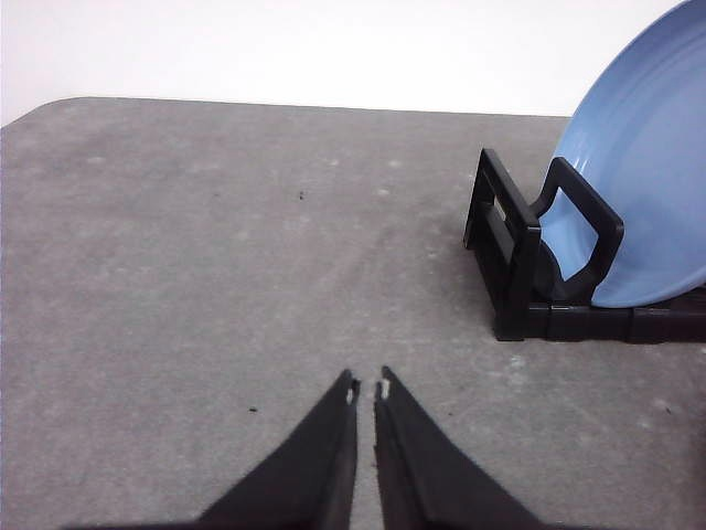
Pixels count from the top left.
dist point (198, 128) to point (45, 273), in inches? A rough figure will do. Return JSON.
Answer: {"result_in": 12}
Point (45, 273) — depth, in inches? A rough figure will do. Return JSON.
Answer: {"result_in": 14}
depth of point (590, 107)
In inches, please. A rough figure will do. Return JSON.
Answer: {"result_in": 15}
